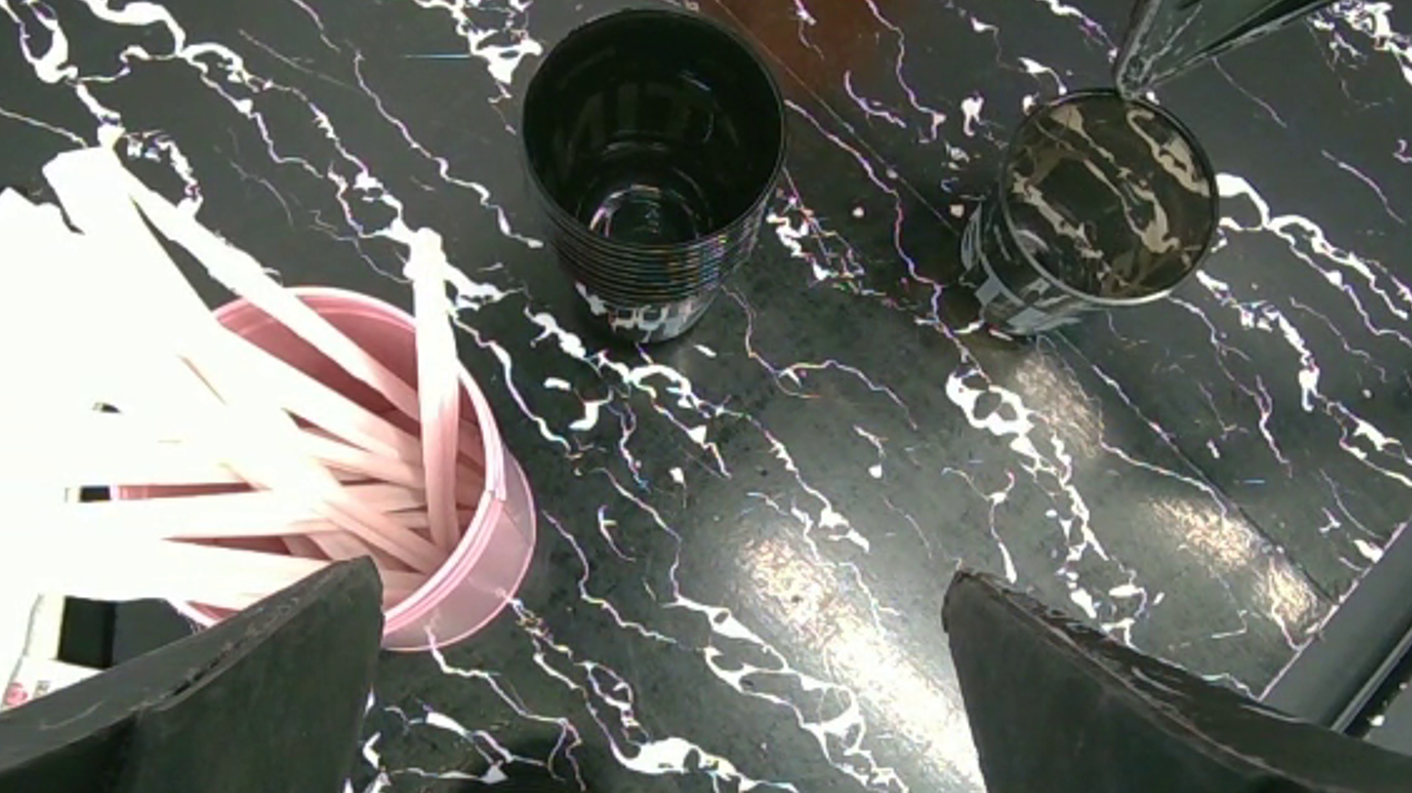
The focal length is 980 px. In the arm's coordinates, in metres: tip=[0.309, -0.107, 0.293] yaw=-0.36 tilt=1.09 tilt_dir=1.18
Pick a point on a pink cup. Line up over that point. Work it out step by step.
Pink cup: pixel (381, 326)
Where the gripper would land: (633, 657)
Error right in the picture ≈ -0.083 m
Error up in the picture ≈ 0.095 m
Picture right, in the arm's axes = (cos(yaw), sin(yaw)) = (cos(-0.36), sin(-0.36)) = (0.936, -0.352)
Picture up, in the arm's axes = (-sin(yaw), cos(yaw)) = (0.352, 0.936)
Move = error right * picture right + error up * picture up = -0.083 * (0.936, -0.352) + 0.095 * (0.352, 0.936) = (-0.044, 0.118) m
Target = tip + move = (0.309, -0.107) + (-0.044, 0.118) = (0.265, 0.011) m
Length of the move = sqrt((-0.044)^2 + 0.118^2) = 0.126 m
Lined up already (within 0.02 m)? 0.126 >= 0.02, so no
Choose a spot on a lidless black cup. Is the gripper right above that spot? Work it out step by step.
Lidless black cup: pixel (1097, 218)
Where the gripper would land: (633, 657)
Error right in the picture ≈ 0.196 m
Error up in the picture ≈ 0.186 m
Picture right, in the arm's axes = (cos(yaw), sin(yaw)) = (cos(-0.36), sin(-0.36)) = (0.936, -0.352)
Picture up, in the arm's axes = (-sin(yaw), cos(yaw)) = (0.352, 0.936)
Move = error right * picture right + error up * picture up = 0.196 * (0.936, -0.352) + 0.186 * (0.352, 0.936) = (0.249, 0.105) m
Target = tip + move = (0.309, -0.107) + (0.249, 0.105) = (0.558, -0.002) m
Length of the move = sqrt(0.249^2 + 0.105^2) = 0.270 m
Lined up (within 0.02 m)? 0.270 >= 0.02, so no
